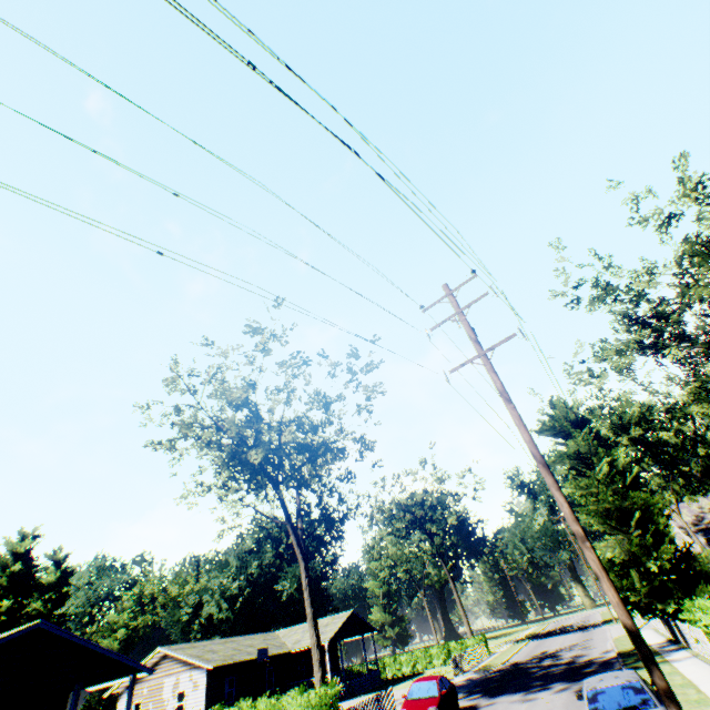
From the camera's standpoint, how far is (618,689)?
28.2ft

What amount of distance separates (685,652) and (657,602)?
8.78 feet

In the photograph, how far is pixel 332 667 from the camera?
40.5m

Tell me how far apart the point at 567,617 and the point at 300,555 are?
7806 centimetres

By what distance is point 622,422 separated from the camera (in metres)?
48.7

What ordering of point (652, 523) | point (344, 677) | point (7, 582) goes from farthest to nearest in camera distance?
point (7, 582)
point (344, 677)
point (652, 523)

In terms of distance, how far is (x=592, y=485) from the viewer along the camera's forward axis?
79.5 ft

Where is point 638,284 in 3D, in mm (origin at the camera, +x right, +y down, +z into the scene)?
(17017, -4229, 21312)

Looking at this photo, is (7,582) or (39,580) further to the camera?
(39,580)

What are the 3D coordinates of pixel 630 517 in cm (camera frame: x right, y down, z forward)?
(1844, 1087, 2375)

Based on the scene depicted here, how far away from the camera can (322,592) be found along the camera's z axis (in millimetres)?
53562

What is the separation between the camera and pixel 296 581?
49.8m

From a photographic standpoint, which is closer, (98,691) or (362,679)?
(362,679)

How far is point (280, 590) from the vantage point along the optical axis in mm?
56188

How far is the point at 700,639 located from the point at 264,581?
5231 centimetres

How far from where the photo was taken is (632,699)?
822 cm

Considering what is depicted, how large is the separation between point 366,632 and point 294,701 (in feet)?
93.2

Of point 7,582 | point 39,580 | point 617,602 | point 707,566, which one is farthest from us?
point 39,580

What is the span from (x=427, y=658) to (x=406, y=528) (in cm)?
1478

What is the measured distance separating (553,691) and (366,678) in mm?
27712

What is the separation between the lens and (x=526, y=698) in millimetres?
17328

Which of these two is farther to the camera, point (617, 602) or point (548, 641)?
point (548, 641)

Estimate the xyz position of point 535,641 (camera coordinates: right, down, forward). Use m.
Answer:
(21.34, 33.95, 42.03)
